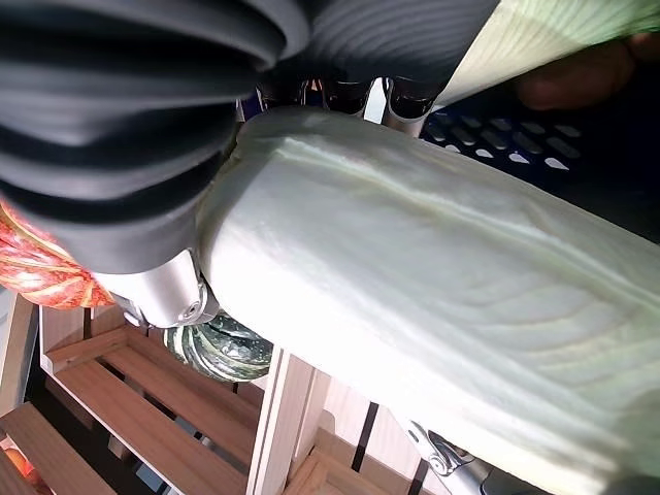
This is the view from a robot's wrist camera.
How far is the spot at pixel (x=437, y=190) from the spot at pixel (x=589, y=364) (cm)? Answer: roughly 5.2 centimetres
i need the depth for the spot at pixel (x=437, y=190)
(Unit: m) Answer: roughly 0.085 metres
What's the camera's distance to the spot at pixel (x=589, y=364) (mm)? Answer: roughly 72 millimetres
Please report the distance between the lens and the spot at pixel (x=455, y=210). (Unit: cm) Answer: roughly 8.3 centimetres
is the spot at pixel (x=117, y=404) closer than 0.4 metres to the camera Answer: no
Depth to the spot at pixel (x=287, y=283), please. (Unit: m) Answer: roughly 0.085 metres
